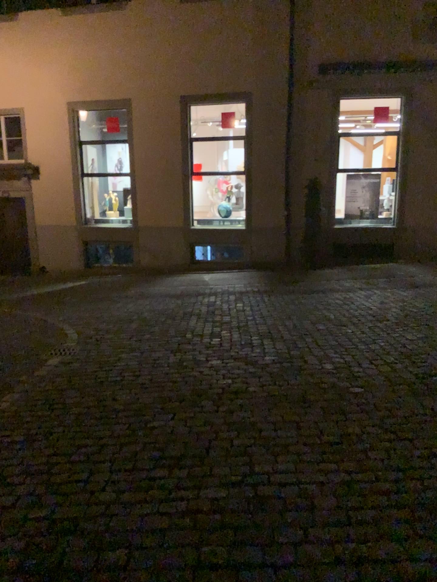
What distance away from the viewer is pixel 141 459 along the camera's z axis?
3.14 meters

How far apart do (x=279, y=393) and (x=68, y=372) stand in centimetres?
222

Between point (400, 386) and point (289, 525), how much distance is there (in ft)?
6.93

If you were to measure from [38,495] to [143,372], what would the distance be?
2164mm

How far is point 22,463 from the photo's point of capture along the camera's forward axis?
10.4 ft

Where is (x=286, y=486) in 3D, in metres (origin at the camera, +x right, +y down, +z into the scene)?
(0.39, 1.13, 2.73)

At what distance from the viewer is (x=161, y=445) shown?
3.32 metres

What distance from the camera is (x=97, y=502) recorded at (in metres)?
2.67

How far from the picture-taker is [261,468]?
294cm

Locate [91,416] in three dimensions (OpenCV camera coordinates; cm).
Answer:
(-101, 105, 389)

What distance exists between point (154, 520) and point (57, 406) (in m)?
1.94

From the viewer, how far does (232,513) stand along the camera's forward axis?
250cm

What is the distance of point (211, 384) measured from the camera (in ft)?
14.7

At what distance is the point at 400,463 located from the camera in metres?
2.90

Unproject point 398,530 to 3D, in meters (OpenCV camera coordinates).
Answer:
(0.86, 1.16, 2.31)

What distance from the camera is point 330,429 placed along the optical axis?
341 centimetres
